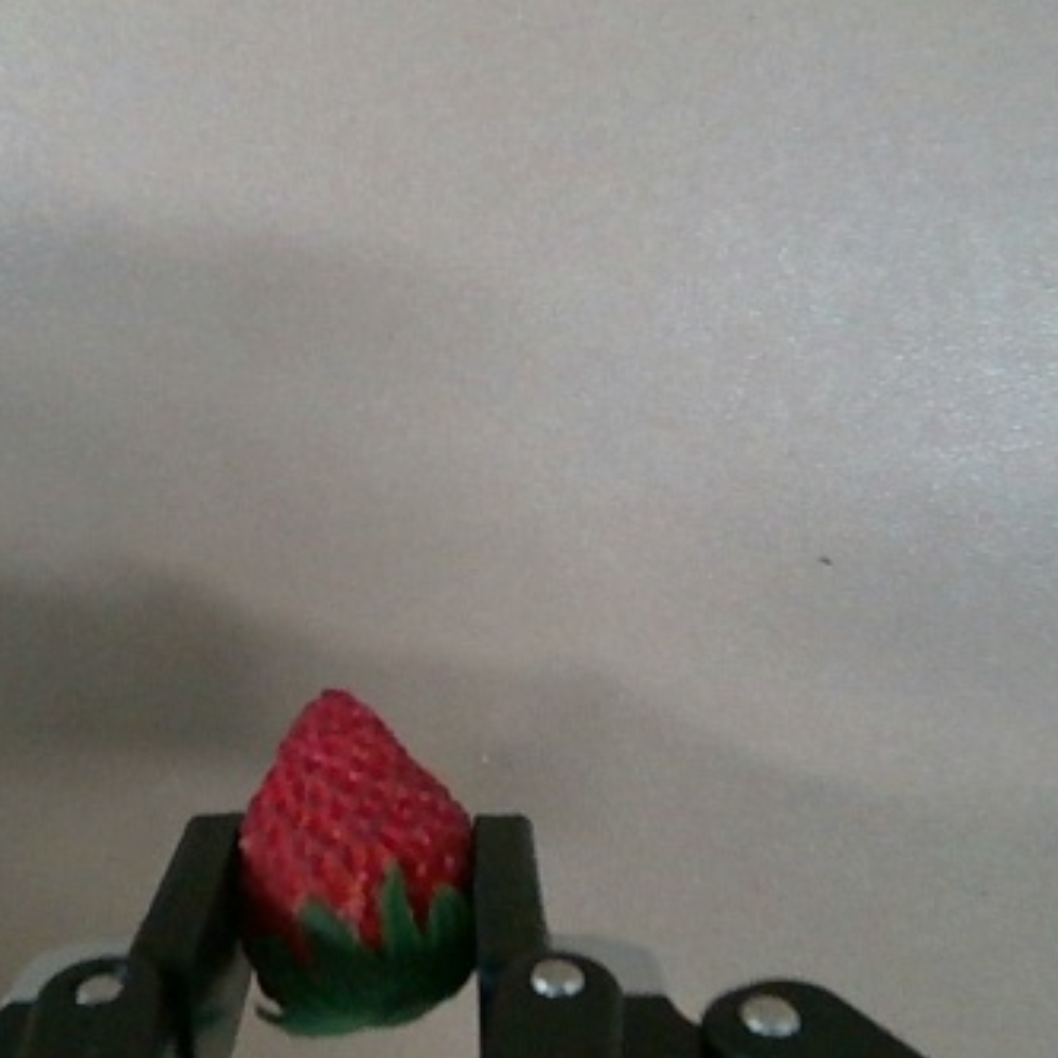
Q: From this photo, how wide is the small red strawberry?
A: About 2.7 cm.
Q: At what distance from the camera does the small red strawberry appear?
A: About 14.3 cm.
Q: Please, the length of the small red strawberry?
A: About 3.9 cm.
